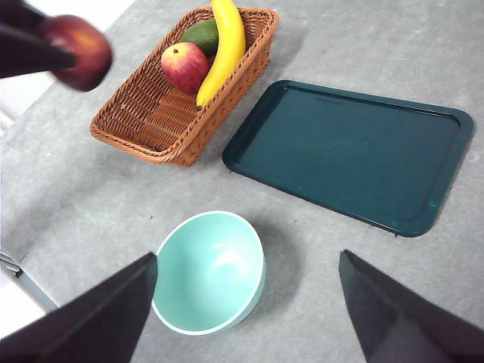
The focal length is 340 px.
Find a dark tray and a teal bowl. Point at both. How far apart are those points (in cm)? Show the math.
Dark tray: at (375, 159), depth: about 38.6 cm
Teal bowl: at (210, 280), depth: about 37.9 cm
Difference across the image: about 22.9 cm
Depth difference = 38.6 - 37.9 = 0.7 cm
Straight-line distance = sqrt(difference across the image^2 + depth difference^2) = sqrt(22.9^2 + 0.7^2) = 22.9 cm
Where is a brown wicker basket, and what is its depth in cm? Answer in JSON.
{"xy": [150, 120], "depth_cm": 56.0}
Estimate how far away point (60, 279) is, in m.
0.453
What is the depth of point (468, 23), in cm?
45.0
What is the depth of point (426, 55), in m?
0.445
